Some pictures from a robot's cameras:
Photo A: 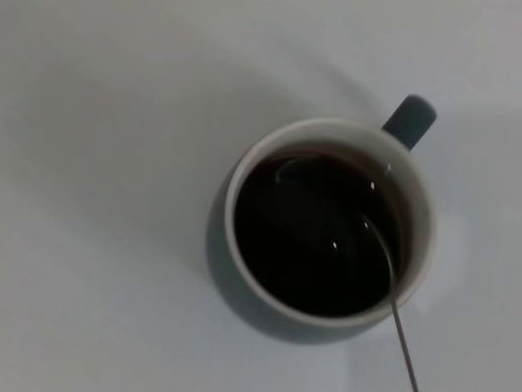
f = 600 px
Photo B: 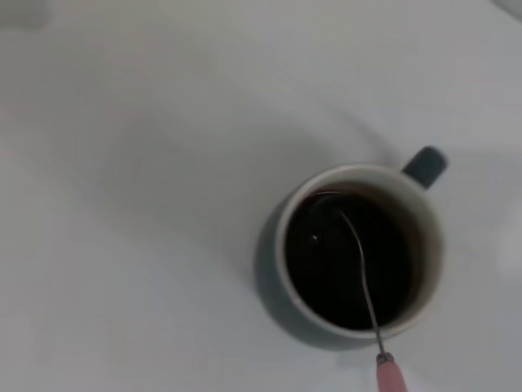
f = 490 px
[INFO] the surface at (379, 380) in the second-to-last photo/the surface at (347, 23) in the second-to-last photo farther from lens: surface at (347, 23) in the second-to-last photo
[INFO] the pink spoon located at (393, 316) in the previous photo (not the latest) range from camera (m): 0.297
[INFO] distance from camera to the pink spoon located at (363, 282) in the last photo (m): 0.280
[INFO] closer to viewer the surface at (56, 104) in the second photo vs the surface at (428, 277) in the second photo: surface at (428, 277) in the second photo
